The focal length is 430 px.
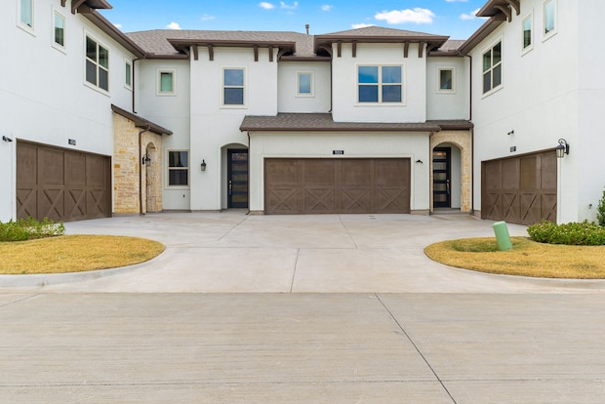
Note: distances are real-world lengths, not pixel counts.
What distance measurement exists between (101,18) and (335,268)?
1406 centimetres

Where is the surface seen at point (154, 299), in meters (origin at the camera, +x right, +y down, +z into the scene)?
(-2.16, 1.42, 6.23)

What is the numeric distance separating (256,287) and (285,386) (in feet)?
12.0

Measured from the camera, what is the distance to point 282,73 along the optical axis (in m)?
20.7

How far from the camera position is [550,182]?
13.0 meters

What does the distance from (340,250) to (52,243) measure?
6377 millimetres

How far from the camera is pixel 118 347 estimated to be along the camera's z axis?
423 centimetres

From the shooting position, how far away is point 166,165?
2063 cm

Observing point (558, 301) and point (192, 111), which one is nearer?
point (558, 301)

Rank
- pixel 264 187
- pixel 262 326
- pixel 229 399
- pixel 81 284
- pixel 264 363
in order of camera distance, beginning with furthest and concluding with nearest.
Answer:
pixel 264 187 → pixel 81 284 → pixel 262 326 → pixel 264 363 → pixel 229 399

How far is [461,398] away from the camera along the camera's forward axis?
3195 millimetres

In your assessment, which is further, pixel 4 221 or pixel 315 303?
pixel 4 221

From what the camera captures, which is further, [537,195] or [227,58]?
[227,58]

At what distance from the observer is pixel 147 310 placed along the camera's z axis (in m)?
5.59

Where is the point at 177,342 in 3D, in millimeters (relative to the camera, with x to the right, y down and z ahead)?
(-1293, 1444, 4401)

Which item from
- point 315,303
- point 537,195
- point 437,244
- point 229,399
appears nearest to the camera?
point 229,399

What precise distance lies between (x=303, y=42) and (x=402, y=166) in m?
9.97

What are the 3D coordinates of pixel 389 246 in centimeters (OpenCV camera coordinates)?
(215, 110, 1049)

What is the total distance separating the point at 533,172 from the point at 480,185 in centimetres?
407

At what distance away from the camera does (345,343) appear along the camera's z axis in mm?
4370

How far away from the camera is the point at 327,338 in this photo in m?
4.52

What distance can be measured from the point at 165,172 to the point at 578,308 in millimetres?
18407

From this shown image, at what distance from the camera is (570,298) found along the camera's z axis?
628 centimetres
